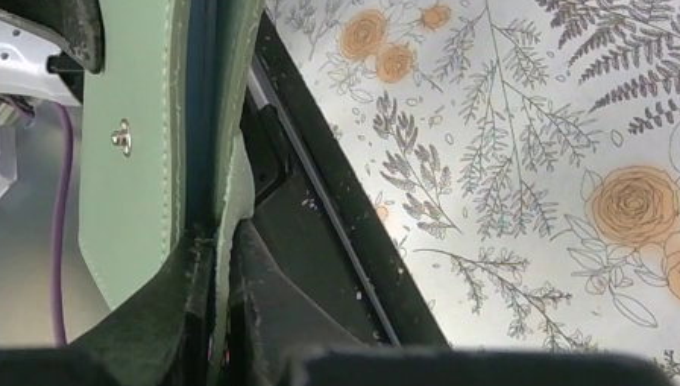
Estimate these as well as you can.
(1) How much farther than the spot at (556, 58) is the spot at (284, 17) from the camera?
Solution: 0.146m
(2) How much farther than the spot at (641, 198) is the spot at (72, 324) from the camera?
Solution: 0.236m
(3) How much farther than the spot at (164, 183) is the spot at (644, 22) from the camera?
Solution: 0.230m
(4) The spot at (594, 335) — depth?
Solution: 0.327m
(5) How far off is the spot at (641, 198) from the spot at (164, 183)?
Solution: 0.269m
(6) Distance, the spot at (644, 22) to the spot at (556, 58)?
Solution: 0.044m
